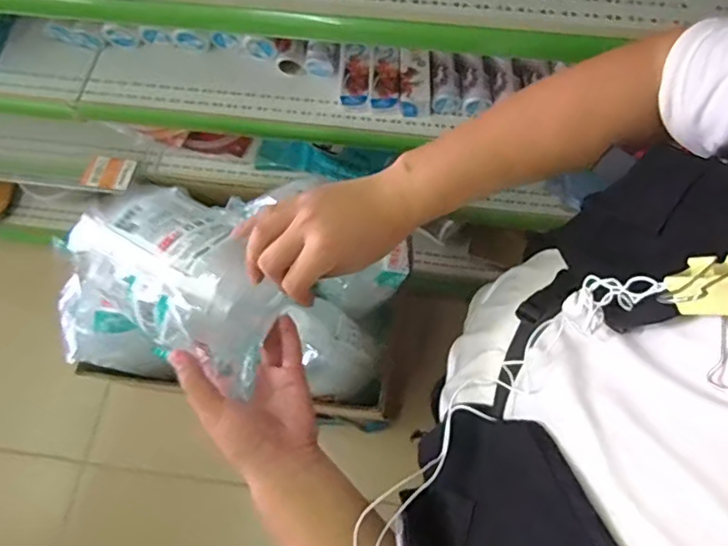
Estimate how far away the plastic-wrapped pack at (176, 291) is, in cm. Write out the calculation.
Endpoints: (72, 226), (258, 364)
Real size ≈ 21.9 cm
Apparent size = sqrt((258 - 72)^2 + (364 - 226)^2) = 232 px
Focal length ≈ 550 px
Depth = focal length * real size / apparent size = 550 * 21.9 / 232 = 51.9 cm
